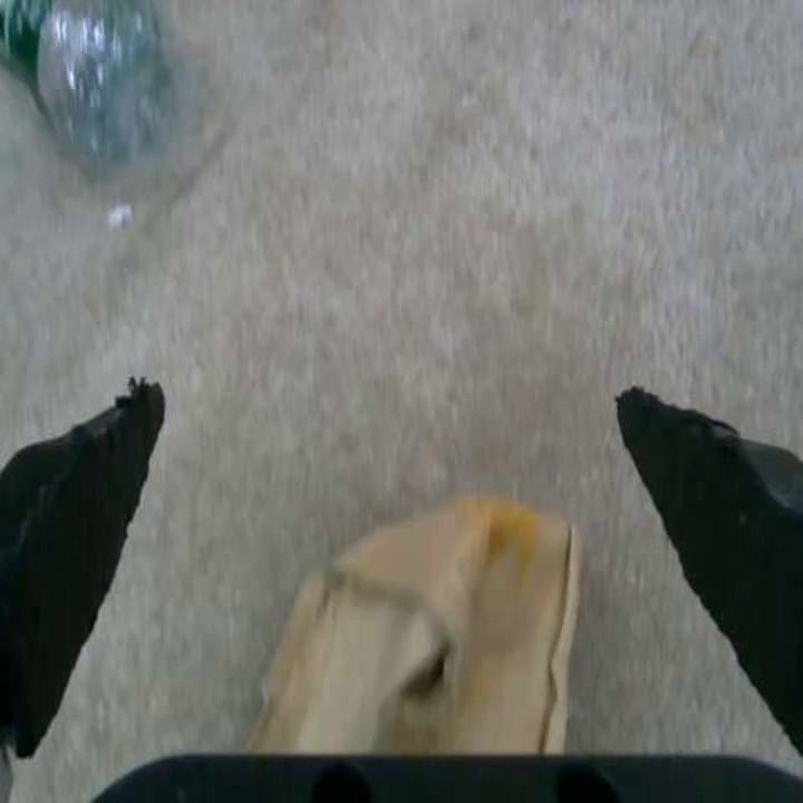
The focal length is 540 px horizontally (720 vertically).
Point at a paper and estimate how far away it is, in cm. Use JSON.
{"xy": [437, 636], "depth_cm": 12.6}
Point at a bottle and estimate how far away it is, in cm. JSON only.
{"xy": [75, 67], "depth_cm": 20.9}
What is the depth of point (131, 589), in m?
0.198
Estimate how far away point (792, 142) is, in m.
0.235
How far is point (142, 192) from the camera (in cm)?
25.1
